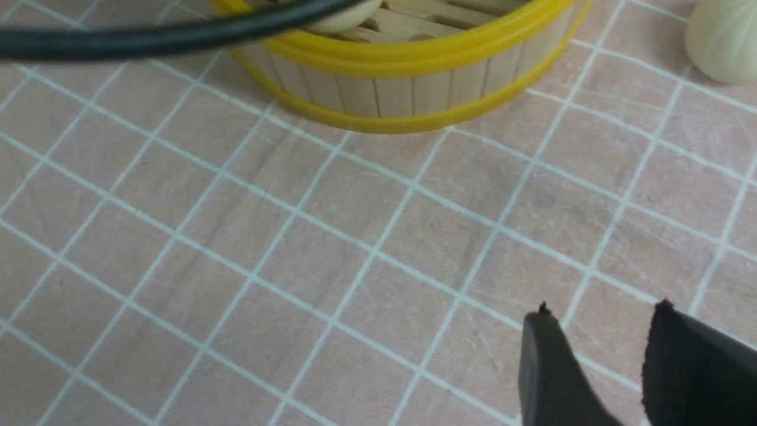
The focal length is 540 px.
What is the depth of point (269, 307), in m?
0.27
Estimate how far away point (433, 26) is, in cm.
28.2
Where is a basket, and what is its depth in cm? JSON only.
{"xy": [437, 61], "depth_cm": 23.7}
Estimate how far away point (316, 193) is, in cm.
28.4
